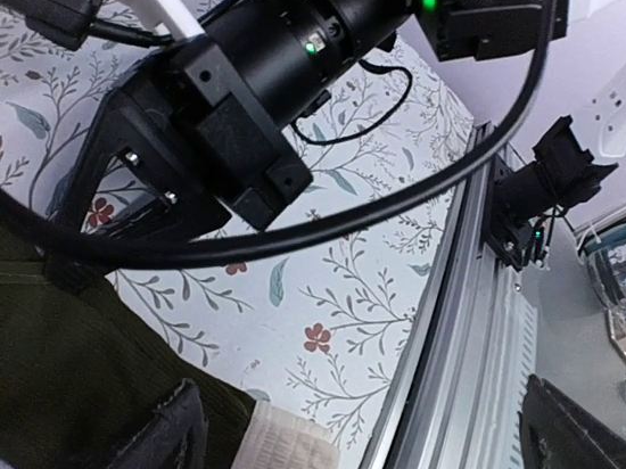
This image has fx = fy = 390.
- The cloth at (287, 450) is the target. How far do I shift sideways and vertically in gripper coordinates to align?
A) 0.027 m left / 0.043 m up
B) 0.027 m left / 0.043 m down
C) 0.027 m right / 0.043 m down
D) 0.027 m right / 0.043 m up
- B
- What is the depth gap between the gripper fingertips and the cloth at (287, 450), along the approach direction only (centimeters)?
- 0.9 cm
